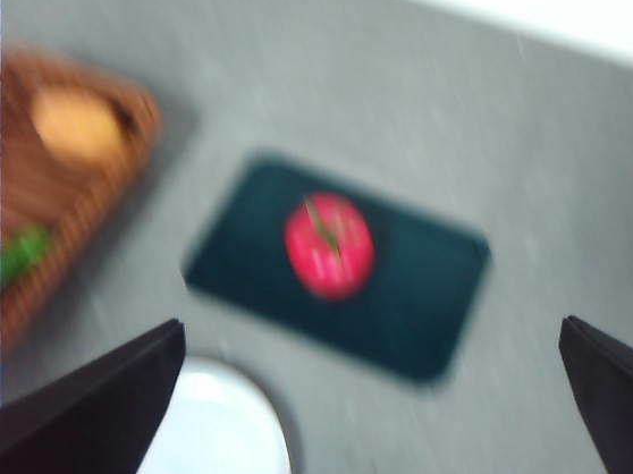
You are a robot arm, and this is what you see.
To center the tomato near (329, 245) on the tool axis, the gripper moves 36 mm left and 111 mm down.
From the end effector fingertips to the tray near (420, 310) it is 366 mm.
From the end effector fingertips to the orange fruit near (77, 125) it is 442 mm.
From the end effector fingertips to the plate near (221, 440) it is 371 mm.
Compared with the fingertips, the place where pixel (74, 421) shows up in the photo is lower.
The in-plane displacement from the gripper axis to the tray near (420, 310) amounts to 45 mm right and 188 mm down.
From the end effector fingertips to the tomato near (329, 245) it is 311 mm.
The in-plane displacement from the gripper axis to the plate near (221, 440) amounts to 126 mm left and 263 mm down.
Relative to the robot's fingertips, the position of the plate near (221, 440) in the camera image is lower.
